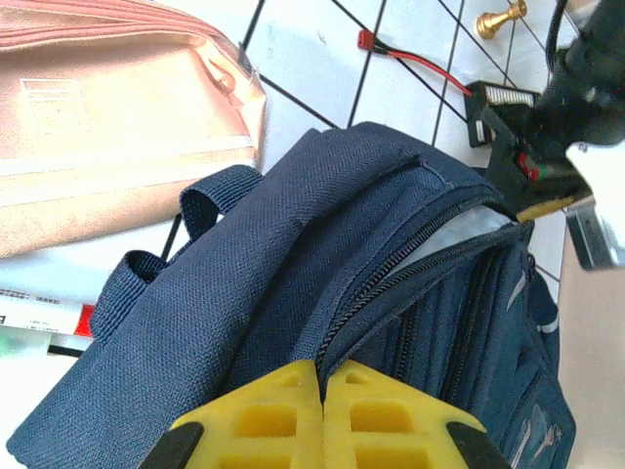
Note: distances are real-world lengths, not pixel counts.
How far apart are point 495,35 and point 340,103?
11.00 inches

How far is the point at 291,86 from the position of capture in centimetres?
28.1

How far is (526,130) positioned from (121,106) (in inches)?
9.86

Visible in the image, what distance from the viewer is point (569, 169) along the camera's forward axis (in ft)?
0.825

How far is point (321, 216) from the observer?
0.115 m

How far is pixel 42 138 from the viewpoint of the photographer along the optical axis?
173 mm

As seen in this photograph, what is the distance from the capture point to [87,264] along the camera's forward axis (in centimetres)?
20.0

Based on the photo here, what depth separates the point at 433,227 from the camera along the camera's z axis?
0.380 feet

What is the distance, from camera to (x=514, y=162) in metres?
0.260

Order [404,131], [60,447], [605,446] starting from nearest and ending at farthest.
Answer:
[60,447] → [404,131] → [605,446]

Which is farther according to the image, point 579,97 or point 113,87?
point 579,97

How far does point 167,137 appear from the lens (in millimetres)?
205

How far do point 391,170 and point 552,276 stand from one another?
0.487 meters

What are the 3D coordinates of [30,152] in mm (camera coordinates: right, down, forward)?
(-126, -38, 171)

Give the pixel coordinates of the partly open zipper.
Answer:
[430, 244]

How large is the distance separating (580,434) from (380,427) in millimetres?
553

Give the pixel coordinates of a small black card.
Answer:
(500, 102)

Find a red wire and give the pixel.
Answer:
[437, 69]

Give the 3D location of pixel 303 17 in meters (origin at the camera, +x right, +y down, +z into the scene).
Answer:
(-0.007, -0.168, 0.290)

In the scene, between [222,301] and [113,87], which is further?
[113,87]
